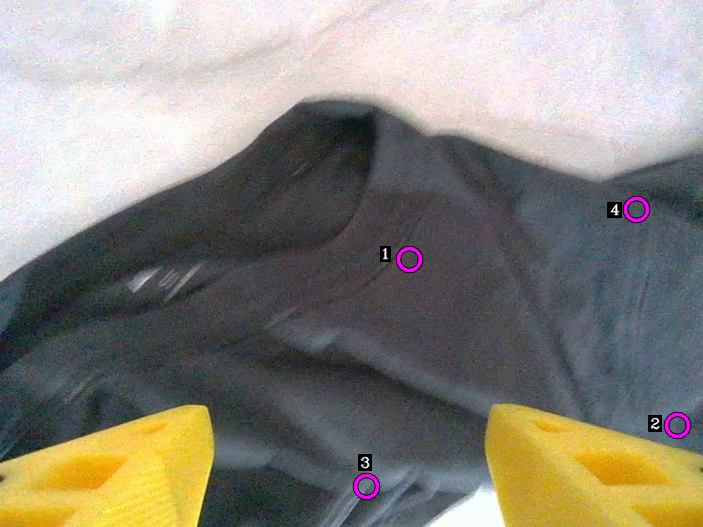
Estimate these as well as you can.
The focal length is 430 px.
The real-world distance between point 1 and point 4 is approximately 115 mm.
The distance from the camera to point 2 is 233 mm.
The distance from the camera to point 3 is 178 mm.
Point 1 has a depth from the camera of 196 mm.
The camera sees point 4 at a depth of 206 mm.
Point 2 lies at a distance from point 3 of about 181 mm.
